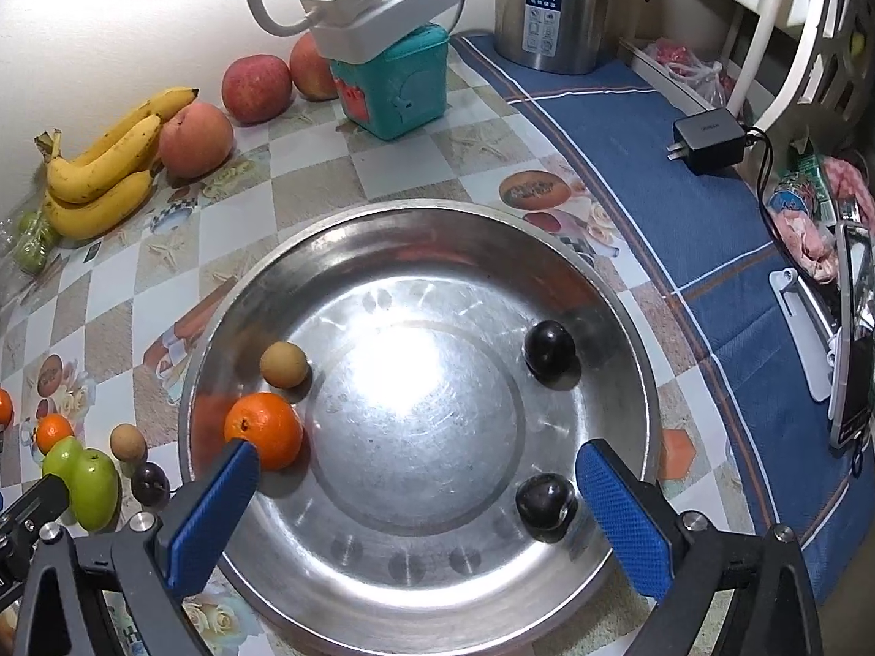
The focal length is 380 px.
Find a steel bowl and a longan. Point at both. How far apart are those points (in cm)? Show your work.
Steel bowl: at (416, 218), depth ≈ 20.4 cm
Longan: at (284, 363), depth ≈ 18.4 cm
Difference in the image plane ≈ 10.5 cm
Depth difference = 20.4 − 18.4 = 2.0 cm
Total distance = √(difference in the image plane² + depth difference²) = √(10.5² + 2.0²) = 10.7 cm
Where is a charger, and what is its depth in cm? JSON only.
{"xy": [708, 139], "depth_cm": 21.5}
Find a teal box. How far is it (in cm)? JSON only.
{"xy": [394, 87], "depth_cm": 22.9}
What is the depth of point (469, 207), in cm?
19.8
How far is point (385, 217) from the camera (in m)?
0.204
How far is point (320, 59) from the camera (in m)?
0.270
